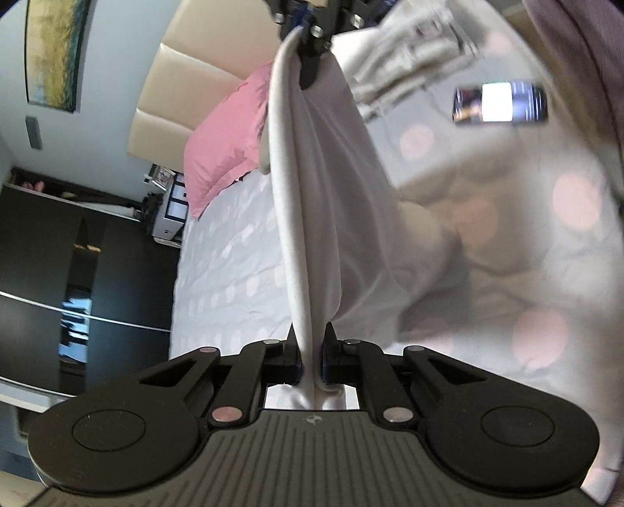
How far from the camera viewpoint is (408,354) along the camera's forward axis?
0.310ft

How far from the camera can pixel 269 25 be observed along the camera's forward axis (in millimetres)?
819

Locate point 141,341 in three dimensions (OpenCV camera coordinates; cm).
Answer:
(-144.9, 66.7, 206.3)

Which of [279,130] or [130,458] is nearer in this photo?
[130,458]

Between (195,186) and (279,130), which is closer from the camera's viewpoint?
(279,130)

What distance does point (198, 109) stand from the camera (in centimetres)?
123.1

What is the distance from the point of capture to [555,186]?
10.26 inches

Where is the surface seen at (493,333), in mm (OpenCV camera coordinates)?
(215, 86, 295)

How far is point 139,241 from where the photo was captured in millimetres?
2206

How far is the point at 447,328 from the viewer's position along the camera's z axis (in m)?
0.345

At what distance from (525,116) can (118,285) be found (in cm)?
262.7

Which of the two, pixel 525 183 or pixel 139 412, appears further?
pixel 525 183

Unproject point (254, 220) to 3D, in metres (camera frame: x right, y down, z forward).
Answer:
(-0.185, -0.129, 0.884)

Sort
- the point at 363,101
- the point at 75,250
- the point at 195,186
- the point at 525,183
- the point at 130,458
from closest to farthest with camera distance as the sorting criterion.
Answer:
the point at 130,458 → the point at 525,183 → the point at 363,101 → the point at 195,186 → the point at 75,250

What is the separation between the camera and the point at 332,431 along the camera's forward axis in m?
0.056

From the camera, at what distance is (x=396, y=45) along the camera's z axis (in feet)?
1.223

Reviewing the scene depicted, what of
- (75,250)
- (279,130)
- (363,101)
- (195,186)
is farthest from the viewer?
(75,250)

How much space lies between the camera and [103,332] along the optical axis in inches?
73.56

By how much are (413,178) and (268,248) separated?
1.455 feet

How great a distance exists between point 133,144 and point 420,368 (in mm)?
1914

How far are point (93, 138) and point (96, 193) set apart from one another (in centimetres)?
79.2

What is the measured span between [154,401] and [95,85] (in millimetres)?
1796

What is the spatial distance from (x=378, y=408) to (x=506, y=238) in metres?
0.340
